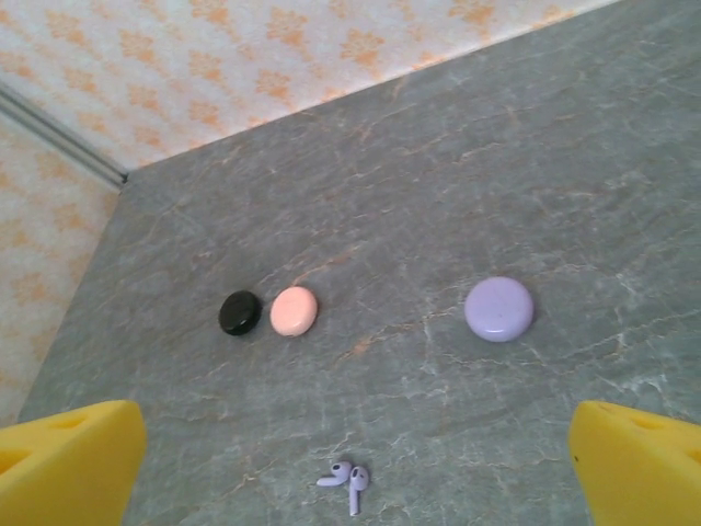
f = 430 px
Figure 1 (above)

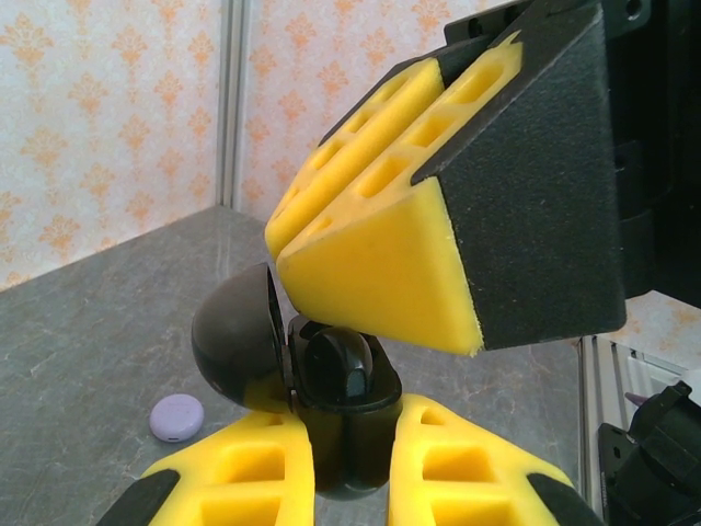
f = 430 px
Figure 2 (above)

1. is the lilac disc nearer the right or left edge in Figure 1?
Right.
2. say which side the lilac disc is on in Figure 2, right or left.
Left.
